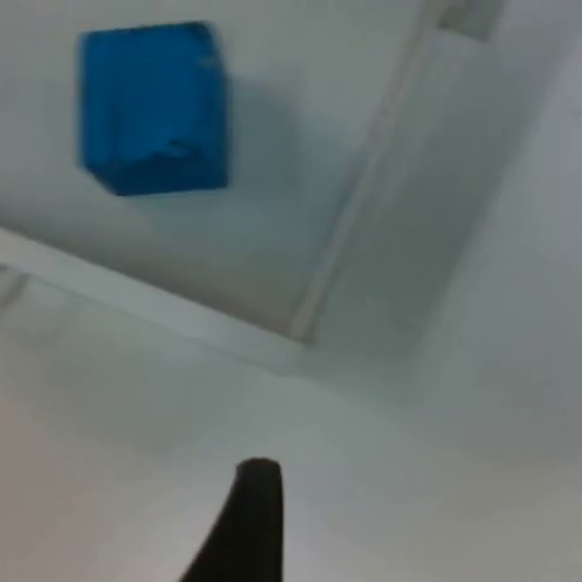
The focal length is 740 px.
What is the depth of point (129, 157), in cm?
27.1
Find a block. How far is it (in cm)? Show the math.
Pixel: (153, 107)
Opposite edges: (145, 27), (159, 192)
Span in pixels = sqrt((159 - 145)^2 + (192 - 27)^2) = 166 px
Physical span: about 6.5 cm
Distance from the camera = focal length * physical span / span in pixels = 740 * 6.5 / 166 = 29.0 cm
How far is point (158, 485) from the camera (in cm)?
30.0
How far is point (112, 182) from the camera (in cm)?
29.5
